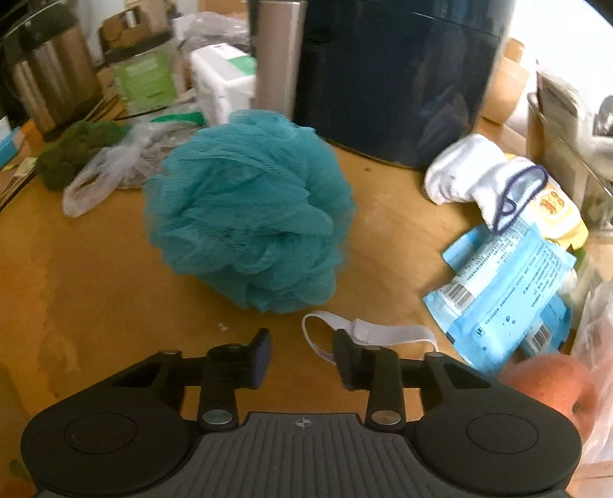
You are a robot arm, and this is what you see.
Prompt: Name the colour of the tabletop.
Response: The tabletop is an orange-brown colour.

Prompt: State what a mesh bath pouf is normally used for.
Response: It is normally used for lathering soap and scrubbing skin while washing.

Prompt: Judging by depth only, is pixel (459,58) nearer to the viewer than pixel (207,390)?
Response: no

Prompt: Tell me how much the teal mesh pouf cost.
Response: The photo doesn't show what the mesh pouf cost, so I can't tell.

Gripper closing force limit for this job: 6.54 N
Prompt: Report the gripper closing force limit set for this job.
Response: 6.54 N

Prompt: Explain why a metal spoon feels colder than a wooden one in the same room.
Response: Metal conducts heat away from your hand faster than wood does, so it feels colder.

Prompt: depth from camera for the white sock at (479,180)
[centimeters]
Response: 17.7 centimetres

